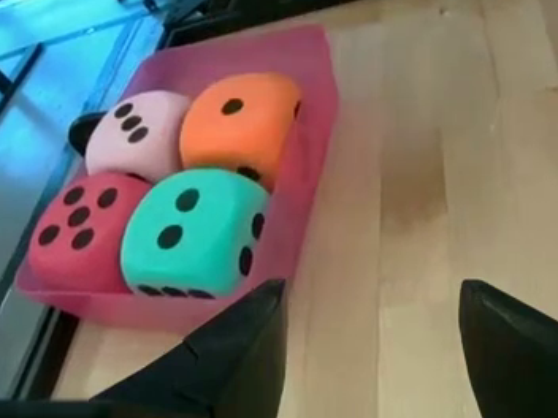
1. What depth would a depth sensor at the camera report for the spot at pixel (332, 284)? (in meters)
around 0.35m
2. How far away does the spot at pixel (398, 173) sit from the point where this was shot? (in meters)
around 0.38m
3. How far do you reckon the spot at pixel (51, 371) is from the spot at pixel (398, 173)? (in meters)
around 0.30m
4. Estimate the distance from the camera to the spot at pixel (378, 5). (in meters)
around 0.50m
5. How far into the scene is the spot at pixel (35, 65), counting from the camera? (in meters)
around 2.73m
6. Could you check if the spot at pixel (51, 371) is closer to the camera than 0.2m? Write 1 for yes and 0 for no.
0
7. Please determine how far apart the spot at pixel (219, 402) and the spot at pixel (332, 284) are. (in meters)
around 0.29m
